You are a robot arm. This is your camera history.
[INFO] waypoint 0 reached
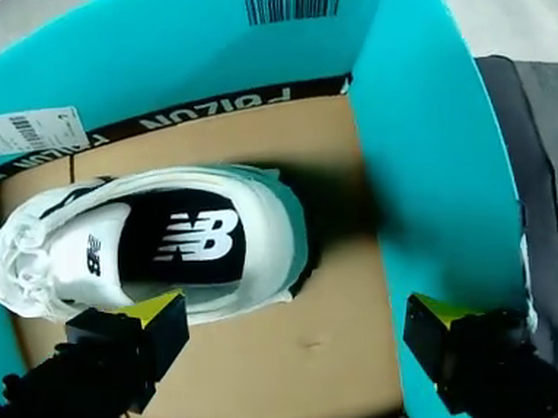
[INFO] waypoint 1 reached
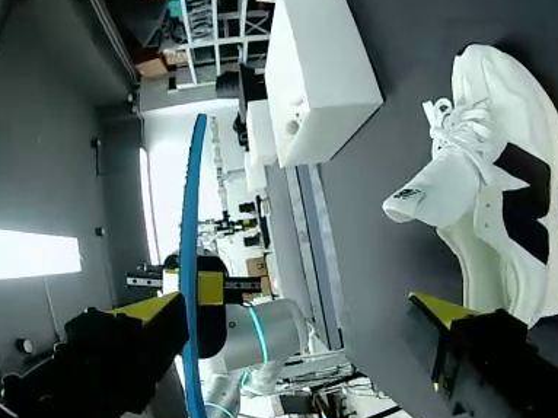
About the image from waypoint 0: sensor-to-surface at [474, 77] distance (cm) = 7
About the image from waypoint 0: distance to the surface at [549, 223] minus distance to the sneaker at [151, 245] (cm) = 3
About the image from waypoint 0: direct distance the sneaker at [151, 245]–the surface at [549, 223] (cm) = 35
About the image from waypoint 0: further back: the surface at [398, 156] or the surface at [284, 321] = surface at [284, 321]
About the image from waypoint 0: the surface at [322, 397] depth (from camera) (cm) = 21
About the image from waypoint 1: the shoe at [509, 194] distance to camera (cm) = 19
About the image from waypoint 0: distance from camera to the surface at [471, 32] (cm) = 103
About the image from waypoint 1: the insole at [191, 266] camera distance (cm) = 17
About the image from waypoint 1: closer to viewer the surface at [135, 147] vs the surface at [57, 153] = surface at [57, 153]
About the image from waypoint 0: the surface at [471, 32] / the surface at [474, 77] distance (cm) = 147
